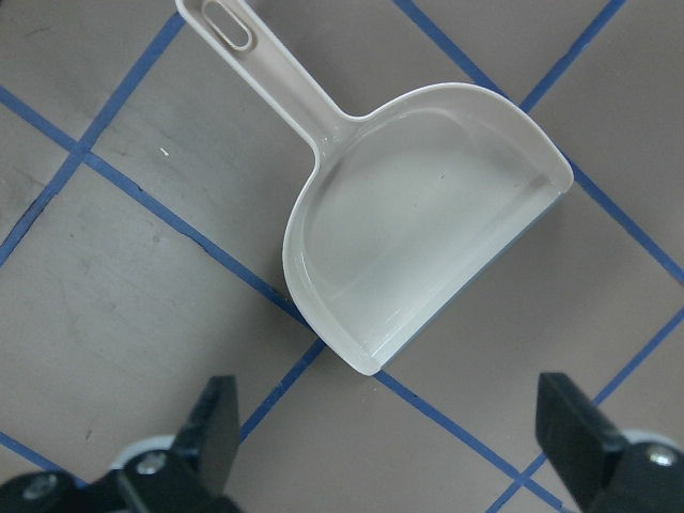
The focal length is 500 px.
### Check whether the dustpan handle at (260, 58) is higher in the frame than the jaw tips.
Yes.

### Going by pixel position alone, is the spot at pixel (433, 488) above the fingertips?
No.

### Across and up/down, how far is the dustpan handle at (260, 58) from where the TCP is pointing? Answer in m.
Left by 0.07 m; up by 0.13 m.

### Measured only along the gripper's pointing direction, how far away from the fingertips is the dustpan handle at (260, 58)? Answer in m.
Around 0.19 m.

